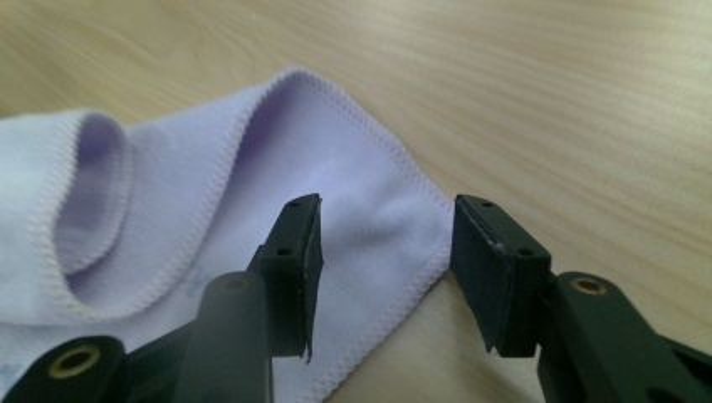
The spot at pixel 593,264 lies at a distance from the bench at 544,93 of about seven centimetres.
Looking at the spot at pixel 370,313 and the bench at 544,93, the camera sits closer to the spot at pixel 370,313.
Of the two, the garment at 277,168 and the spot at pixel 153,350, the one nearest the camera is the spot at pixel 153,350.
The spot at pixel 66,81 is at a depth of eighteen centimetres.
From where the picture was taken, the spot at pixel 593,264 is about eleven centimetres away.
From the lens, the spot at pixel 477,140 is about thirteen centimetres away.
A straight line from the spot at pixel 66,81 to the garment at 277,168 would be fourteen centimetres long.
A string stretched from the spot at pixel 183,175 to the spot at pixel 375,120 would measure eight centimetres.
